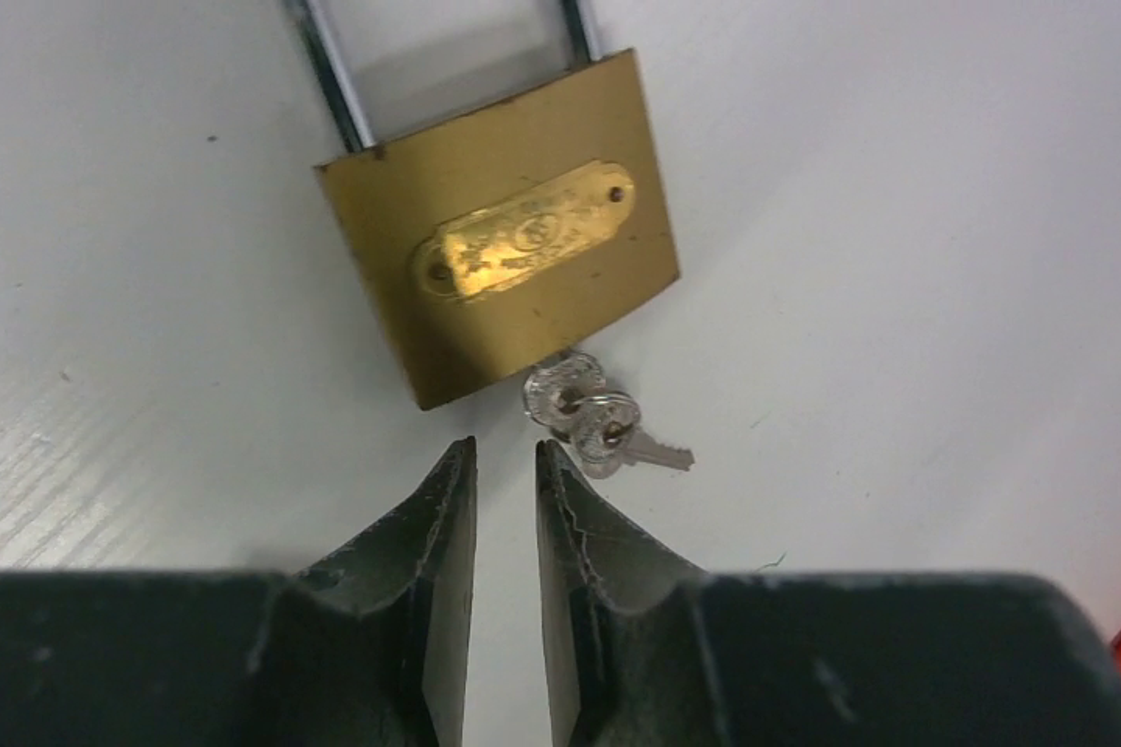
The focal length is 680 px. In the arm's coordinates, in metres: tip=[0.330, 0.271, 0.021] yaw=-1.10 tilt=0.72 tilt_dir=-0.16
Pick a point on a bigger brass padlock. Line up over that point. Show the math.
Bigger brass padlock: pixel (499, 209)
Spot straight below the gripper: (481, 432)
Offset right in the picture ~ -0.004 m
Offset up in the picture ~ 0.054 m
Picture right, in the arm's axes = (cos(yaw), sin(yaw)) = (cos(-1.10), sin(-1.10)) = (0.454, -0.891)
Picture up, in the arm's axes = (-sin(yaw), cos(yaw)) = (0.891, 0.454)
Move = offset right * picture right + offset up * picture up = -0.004 * (0.454, -0.891) + 0.054 * (0.891, 0.454) = (0.046, 0.028) m
Goal = tip + move = (0.330, 0.271) + (0.046, 0.028) = (0.376, 0.299) m
Length of the move = sqrt(0.046**2 + 0.028**2) = 0.054 m
Lined up already (within 0.02 m)? 0.054 >= 0.02, so no
